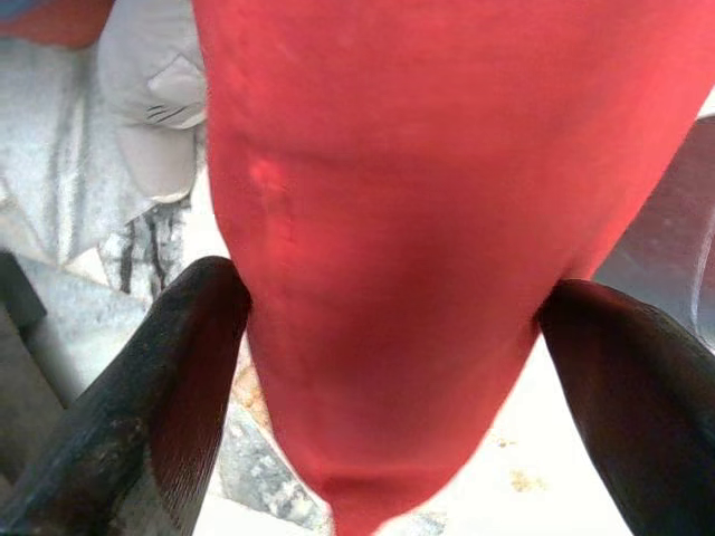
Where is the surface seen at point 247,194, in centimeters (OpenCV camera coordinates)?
(-1.5, -1.0, 6.2)

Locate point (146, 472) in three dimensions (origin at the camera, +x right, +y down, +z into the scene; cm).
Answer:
(-2.6, 2.5, 5.5)

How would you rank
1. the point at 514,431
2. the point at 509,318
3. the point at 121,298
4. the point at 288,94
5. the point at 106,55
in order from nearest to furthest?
the point at 288,94 → the point at 509,318 → the point at 106,55 → the point at 514,431 → the point at 121,298

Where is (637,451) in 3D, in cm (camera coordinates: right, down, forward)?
(4.1, 2.7, 6.6)

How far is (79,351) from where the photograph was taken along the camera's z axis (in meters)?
0.725

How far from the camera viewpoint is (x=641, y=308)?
0.235 feet

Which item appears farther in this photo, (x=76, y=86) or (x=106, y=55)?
(x=76, y=86)

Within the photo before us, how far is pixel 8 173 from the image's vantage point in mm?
696

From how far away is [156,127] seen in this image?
0.578 m

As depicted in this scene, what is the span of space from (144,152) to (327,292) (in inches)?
25.06

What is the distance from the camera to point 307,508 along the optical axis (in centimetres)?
71.0

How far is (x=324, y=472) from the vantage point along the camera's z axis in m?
0.108

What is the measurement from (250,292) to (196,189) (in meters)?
0.632

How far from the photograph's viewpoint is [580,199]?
7.2cm

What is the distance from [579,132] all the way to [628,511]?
0.184ft

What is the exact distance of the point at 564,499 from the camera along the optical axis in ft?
2.054

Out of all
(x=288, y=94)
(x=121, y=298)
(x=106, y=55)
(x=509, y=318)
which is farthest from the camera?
(x=121, y=298)

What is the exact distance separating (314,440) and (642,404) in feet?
0.214

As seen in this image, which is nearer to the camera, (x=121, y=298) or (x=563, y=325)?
(x=563, y=325)

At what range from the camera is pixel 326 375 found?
0.276 ft

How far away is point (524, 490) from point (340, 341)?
678 millimetres

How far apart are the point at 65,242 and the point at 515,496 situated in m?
0.773

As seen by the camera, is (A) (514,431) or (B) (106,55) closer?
(B) (106,55)
